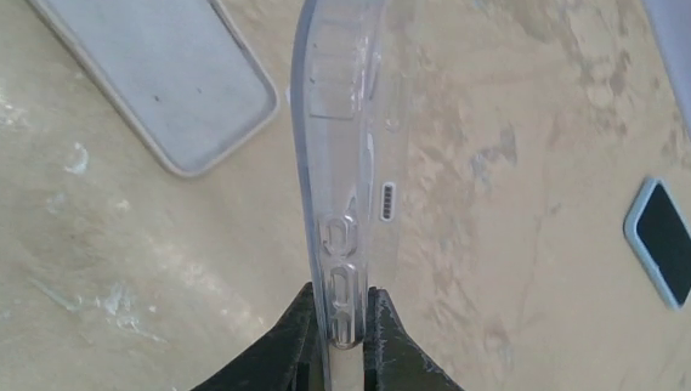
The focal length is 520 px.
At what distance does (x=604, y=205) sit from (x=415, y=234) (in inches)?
9.19

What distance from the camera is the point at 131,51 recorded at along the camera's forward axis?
26.6 centimetres

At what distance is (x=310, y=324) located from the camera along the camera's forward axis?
111 millimetres

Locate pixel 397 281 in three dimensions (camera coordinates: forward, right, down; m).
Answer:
(0.361, 0.037, 0.060)

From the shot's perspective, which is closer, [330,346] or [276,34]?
[330,346]

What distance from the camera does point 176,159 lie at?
280 mm

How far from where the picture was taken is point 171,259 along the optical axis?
0.925ft

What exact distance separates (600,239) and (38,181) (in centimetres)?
45.8

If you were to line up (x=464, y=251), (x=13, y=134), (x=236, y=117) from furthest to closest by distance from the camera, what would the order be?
(x=464, y=251) > (x=236, y=117) > (x=13, y=134)

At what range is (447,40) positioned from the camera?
0.377m

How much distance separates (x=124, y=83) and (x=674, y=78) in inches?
21.82

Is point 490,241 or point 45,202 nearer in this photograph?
point 45,202

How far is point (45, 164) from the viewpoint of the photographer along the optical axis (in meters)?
0.251

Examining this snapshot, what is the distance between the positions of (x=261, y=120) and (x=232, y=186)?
0.041m

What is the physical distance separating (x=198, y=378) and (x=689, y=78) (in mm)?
579

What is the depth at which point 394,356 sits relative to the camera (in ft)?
0.301

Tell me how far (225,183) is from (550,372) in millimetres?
340

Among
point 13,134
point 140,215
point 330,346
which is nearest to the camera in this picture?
point 330,346

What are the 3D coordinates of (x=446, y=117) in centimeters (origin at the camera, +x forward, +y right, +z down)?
(37.9, 7.4, -5.7)

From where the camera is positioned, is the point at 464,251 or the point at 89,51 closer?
the point at 89,51

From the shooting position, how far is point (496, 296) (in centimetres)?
41.3

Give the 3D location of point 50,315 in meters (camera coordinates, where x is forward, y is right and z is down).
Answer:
(0.253, -0.140, 0.057)

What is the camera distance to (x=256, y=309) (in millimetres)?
307
